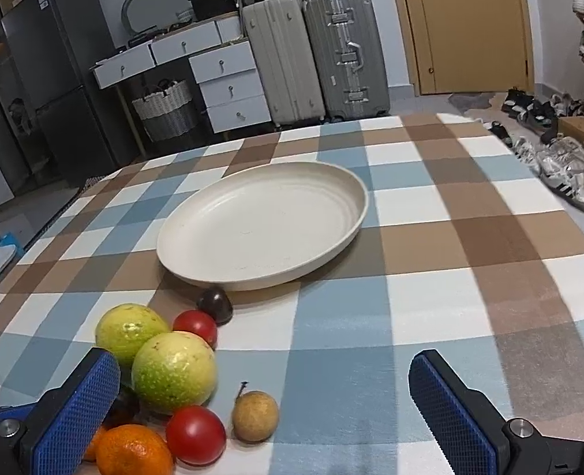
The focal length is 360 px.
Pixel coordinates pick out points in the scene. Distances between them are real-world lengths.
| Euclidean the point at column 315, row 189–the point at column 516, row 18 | 2.893 meters |
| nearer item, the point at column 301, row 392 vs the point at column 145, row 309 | the point at column 301, row 392 |
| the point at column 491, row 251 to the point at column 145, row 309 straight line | 0.274 meters |
